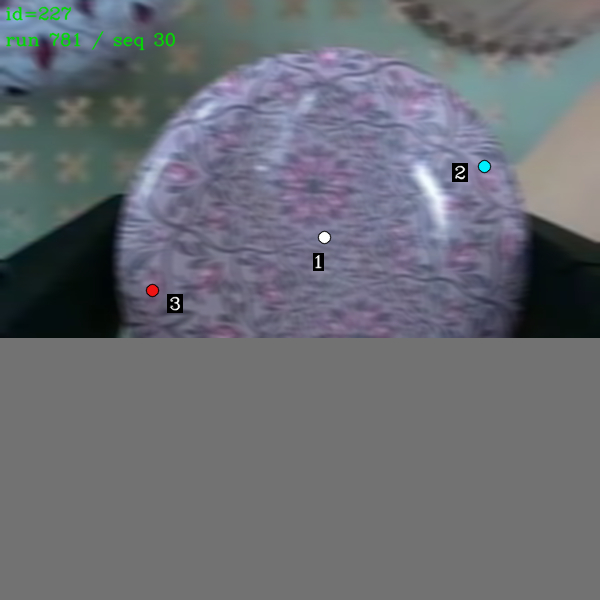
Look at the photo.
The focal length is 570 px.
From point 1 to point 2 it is 27 millimetres.
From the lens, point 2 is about 88 millimetres away.
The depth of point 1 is 85 millimetres.
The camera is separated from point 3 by 81 millimetres.
